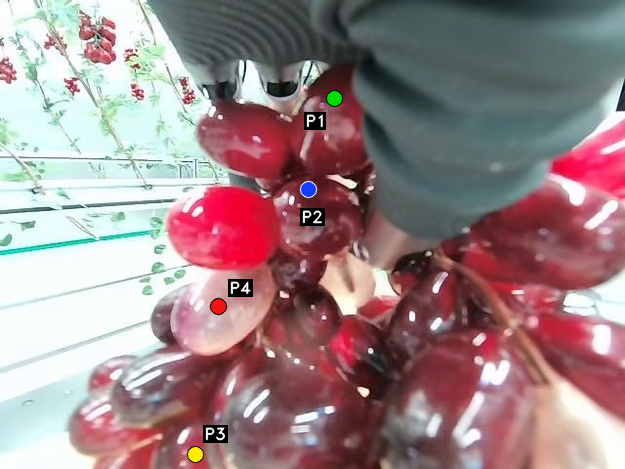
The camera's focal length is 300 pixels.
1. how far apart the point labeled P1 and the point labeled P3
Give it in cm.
10.3 cm
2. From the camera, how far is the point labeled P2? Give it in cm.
9.0 cm
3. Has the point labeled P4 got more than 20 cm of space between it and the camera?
No
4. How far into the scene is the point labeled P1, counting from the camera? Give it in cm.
7.8 cm
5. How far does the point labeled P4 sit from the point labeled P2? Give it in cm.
4.5 cm
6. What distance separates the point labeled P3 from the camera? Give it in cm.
8.5 cm
